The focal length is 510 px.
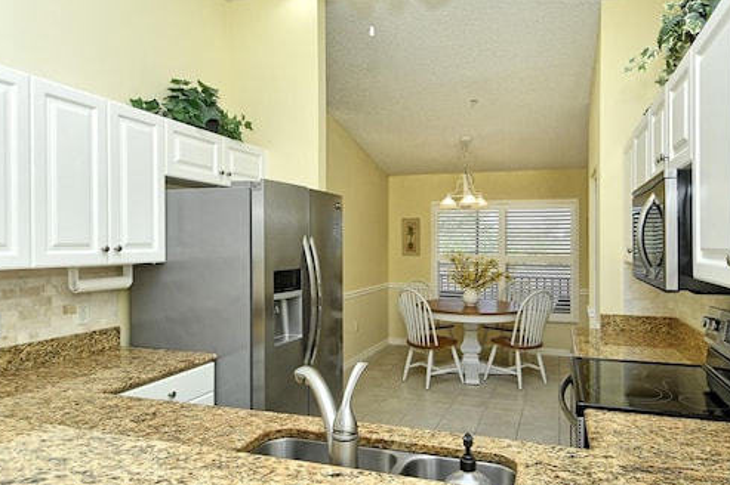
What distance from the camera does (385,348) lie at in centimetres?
680

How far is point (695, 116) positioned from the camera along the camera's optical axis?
56.4 inches

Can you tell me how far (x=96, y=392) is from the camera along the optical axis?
1924 mm

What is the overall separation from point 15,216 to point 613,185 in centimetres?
303

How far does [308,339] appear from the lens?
2778 mm

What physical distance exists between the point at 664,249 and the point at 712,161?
0.40 m

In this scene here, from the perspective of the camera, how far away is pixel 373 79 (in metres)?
4.39

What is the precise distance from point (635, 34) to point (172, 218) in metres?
2.89

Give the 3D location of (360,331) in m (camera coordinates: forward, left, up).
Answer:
(6.12, 0.04, -1.06)

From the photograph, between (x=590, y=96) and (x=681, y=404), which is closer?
(x=681, y=404)

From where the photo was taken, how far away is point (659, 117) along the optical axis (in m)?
1.96

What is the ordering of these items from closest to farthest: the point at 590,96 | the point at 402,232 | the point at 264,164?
the point at 264,164 < the point at 590,96 < the point at 402,232

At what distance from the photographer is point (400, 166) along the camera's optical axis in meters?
6.64

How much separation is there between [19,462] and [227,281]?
4.99ft

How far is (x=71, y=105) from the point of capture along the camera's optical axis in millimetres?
2140

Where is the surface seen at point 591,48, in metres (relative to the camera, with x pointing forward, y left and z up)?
(3.70, -1.69, 1.45)

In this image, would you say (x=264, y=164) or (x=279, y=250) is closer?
(x=279, y=250)

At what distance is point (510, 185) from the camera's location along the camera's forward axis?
21.8 ft

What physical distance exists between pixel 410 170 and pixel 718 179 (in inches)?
222

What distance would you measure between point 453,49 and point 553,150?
2350 mm

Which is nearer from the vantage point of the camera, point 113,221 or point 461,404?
point 113,221

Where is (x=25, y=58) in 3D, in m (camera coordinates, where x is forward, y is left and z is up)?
(2.29, 1.46, 0.80)

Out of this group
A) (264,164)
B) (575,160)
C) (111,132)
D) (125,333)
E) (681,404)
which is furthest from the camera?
(575,160)
